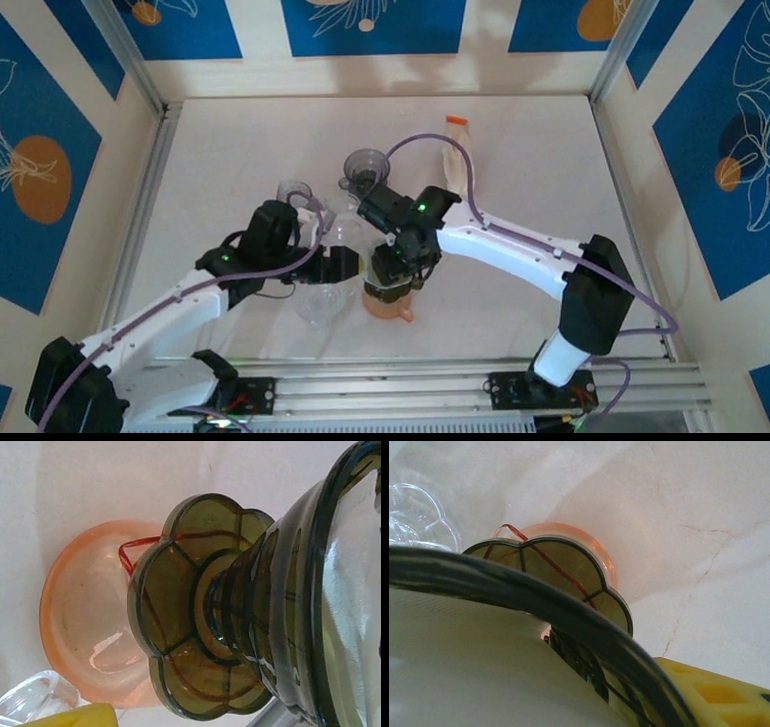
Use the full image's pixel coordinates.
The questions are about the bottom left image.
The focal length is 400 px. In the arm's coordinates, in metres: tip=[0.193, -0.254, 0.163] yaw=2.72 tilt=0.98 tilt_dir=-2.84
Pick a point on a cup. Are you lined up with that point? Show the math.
Cup: pixel (80, 626)
Spot straight below the gripper: (17, 676)
Error right in the picture ≈ 0.030 m
Error up in the picture ≈ 0.024 m
Picture right, in the arm's axes = (cos(yaw), sin(yaw)) = (cos(2.72), sin(2.72)) = (-0.912, 0.409)
Picture up, in the arm's axes = (-sin(yaw), cos(yaw)) = (-0.409, -0.912)
Move = error right × picture right + error up × picture up = 0.030 × (-0.912, 0.409) + 0.024 × (-0.409, -0.912) = (-0.037, -0.010) m
Target = tip + move = (0.193, -0.254) + (-0.037, -0.010) = (0.156, -0.264) m
Length of the move = √((-0.037)² + (-0.010)²) = 0.038 m
Lined up (within 0.02 m)? 0.038 ≥ 0.02, so no
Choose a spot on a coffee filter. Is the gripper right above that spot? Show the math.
Coffee filter: pixel (351, 636)
Spot straight below the gripper: (17, 676)
Error right in the picture ≈ 0.010 m
Error up in the picture ≈ 0.020 m
Picture right, in the arm's axes = (cos(yaw), sin(yaw)) = (cos(2.72), sin(2.72)) = (-0.912, 0.409)
Picture up, in the arm's axes = (-sin(yaw), cos(yaw)) = (-0.409, -0.912)
Move = error right × picture right + error up × picture up = 0.010 × (-0.912, 0.409) + 0.020 × (-0.409, -0.912) = (-0.017, -0.014) m
Target = tip + move = (0.193, -0.254) + (-0.017, -0.014) = (0.176, -0.268) m
Length of the move = √((-0.017)² + (-0.014)²) = 0.022 m
Lined up (within 0.02 m)? 0.022 ≥ 0.02, so no
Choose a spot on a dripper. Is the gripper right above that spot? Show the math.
Dripper: pixel (249, 626)
Spot straight below the gripper: (17, 676)
Error right in the picture ≈ 0.026 m
Error up in the picture ≈ 0.023 m
Picture right, in the arm's axes = (cos(yaw), sin(yaw)) = (cos(2.72), sin(2.72)) = (-0.912, 0.409)
Picture up, in the arm's axes = (-sin(yaw), cos(yaw)) = (-0.409, -0.912)
Move = error right × picture right + error up × picture up = 0.026 × (-0.912, 0.409) + 0.023 × (-0.409, -0.912) = (-0.033, -0.010) m
Target = tip + move = (0.193, -0.254) + (-0.033, -0.010) = (0.160, -0.264) m
Length of the move = √((-0.033)² + (-0.010)²) = 0.034 m
Lined up (within 0.02 m)? 0.034 ≥ 0.02, so no
